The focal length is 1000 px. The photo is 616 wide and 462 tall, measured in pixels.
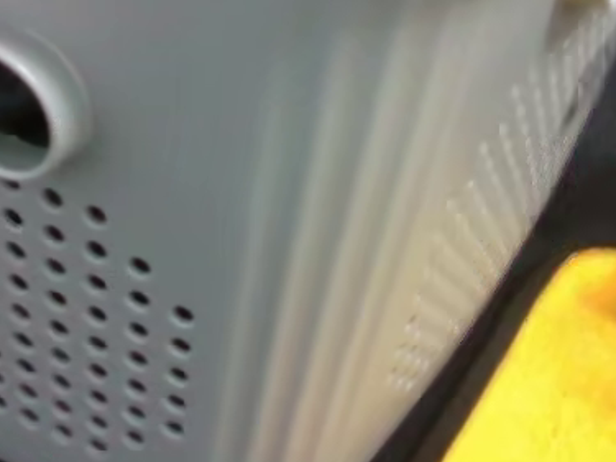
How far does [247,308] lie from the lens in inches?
8.15

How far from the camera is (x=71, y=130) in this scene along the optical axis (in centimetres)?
18.3

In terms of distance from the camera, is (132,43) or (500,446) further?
(500,446)

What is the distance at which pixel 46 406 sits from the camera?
256 mm

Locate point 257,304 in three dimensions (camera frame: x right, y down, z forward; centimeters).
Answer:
(-1.0, 1.5, 20.6)

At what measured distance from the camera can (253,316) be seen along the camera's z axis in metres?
0.208

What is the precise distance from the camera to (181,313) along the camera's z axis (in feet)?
0.707

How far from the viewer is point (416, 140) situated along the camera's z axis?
0.616 feet

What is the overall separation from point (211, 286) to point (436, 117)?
2.25 inches

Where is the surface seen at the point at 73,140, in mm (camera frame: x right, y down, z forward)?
(-44, -17, 185)

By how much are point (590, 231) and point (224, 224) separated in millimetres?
266

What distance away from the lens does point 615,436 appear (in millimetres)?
338

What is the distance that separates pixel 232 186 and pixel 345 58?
1.38 inches

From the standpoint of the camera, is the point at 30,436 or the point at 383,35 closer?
the point at 383,35

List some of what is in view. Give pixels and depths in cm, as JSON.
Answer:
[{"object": "towel", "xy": [608, 461], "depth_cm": 33.0}, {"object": "storage box", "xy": [229, 247], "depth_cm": 19.6}]

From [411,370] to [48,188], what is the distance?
0.413 ft

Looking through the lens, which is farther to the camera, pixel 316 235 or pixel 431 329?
pixel 431 329

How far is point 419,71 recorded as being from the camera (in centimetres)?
17.4
